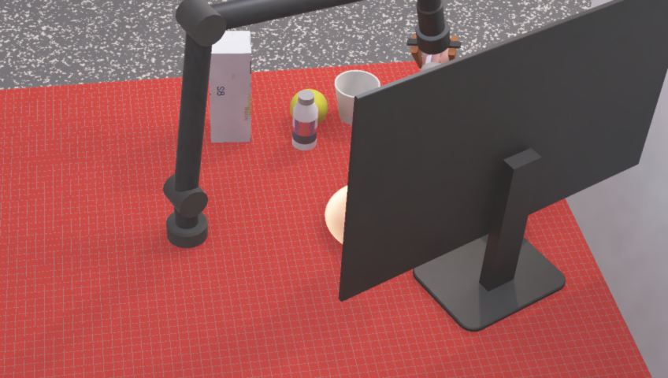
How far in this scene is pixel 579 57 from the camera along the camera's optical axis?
1.660 m

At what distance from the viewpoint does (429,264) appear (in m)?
1.913

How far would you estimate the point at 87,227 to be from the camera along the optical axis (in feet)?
6.400

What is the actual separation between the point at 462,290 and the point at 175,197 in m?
0.496

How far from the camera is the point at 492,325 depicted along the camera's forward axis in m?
1.833

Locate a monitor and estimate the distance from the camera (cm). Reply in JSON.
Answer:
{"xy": [496, 157], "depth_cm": 169.5}

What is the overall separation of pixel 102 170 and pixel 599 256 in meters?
1.071

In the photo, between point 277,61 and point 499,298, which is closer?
point 499,298

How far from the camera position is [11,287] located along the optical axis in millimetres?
1841

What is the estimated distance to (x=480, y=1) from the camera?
4.071 meters

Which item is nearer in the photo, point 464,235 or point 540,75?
point 540,75

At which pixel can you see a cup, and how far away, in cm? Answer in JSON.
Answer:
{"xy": [350, 88], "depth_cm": 221.2}

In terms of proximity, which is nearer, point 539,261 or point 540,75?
point 540,75

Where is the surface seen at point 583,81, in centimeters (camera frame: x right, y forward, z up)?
(37.5, 170.6, 16.2)

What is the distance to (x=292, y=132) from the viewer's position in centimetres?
212.5

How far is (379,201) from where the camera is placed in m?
1.593

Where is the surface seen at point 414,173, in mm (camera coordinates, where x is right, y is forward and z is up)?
(114, 1601, 22)

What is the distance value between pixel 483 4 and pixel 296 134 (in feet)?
6.930

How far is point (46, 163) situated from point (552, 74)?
0.949 meters
